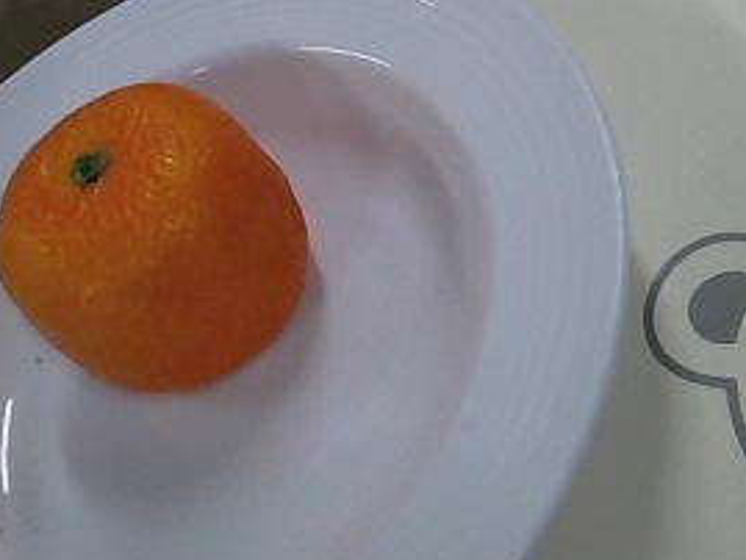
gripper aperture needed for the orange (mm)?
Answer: 73
